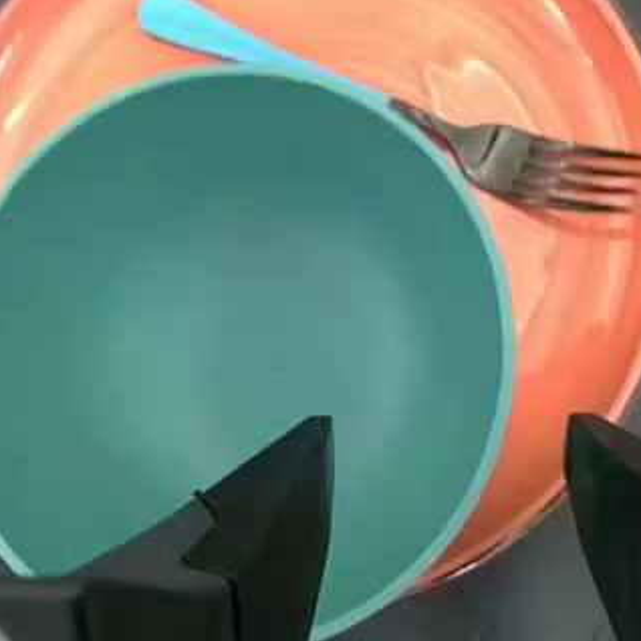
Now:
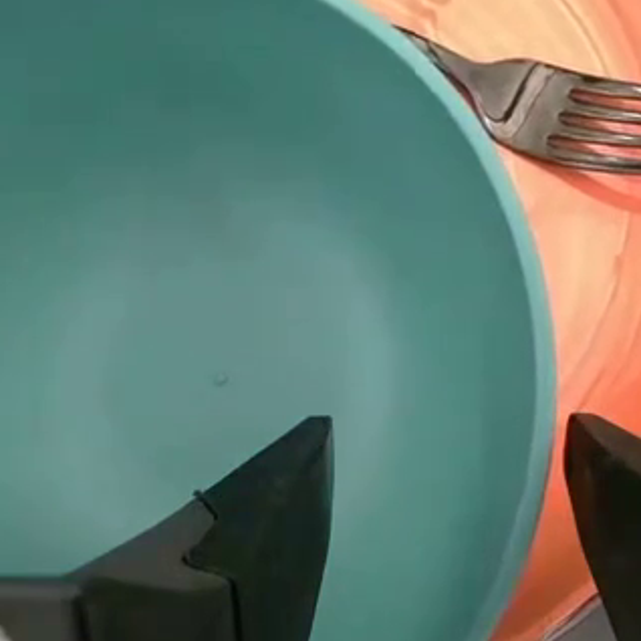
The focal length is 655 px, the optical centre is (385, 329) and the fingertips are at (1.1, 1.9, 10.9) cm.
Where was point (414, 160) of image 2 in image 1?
[409, 203]
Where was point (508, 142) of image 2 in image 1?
[482, 183]
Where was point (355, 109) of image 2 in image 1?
[372, 170]
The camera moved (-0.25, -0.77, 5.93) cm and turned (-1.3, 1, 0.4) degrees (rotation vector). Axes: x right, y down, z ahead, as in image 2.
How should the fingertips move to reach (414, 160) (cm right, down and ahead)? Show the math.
Same point in image 1: (409, 203)
Lens distortion: small
Without the rotation = (409, 203) rotated by (1.3, -1, -0.4) degrees = (397, 187)
Parallax in y = 187 - 160 = 27 px
Pixels from centre = 187 - 329 = -142 px
Depth = (focal length * move down - pixels from centre * move ahead) / parallax = (655 * (-0.77) - (-142) * 5.93) / 27 = (-504.35 - (-842.06)) / 27 = 337.71 / 27 = 12.5 cm
Right of the camera = (x - centre x) * depth / focal length = (414 - 385) * 12.5 / 655 = 0.6 cm
Down from the camera = (y - centre y) * depth / focal length = (160 - 329) * 12.5 / 655 = -3.2 cm
From the fingertips = (right, down, depth) - fingertips = (0.6, -3.2, 12.5) - (1.1, 1.9, 10.9) = (-0.5, -5.1, 1.6) cm
Would closing now pinch that exact spot? no
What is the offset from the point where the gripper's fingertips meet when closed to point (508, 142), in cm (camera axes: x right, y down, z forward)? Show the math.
Same point in image 1: (482, 183)
Lens distortion: small
Without the rotation = (482, 183) rotated by (1.3, -1, -0.4) degrees = (470, 167)
Parallax in x = 470 - 508 = -38 px
Pixels from centre = 470 - 385 = 85 px
Depth = (focal length * move right - pixels from centre * move ahead) / parallax = (655 * (-0.25) - 85 * 5.93) / (-38) = (-163.75 - 504.05) / (-38) = -667.8 / (-38) = 17.6 cm
Right of the camera = (x - centre x) * depth / focal length = (508 - 385) * 17.6 / 655 = 3.3 cm
Down from the camera = (y - centre y) * depth / focal length = (142 - 329) * 17.6 / 655 = -5.0 cm
From the fingertips = (right, down, depth) - fingertips = (3.3, -5.0, 17.6) - (1.1, 1.9, 10.9) = (2.2, -6.9, 6.7) cm
Would closing now pinch that exact spot? no
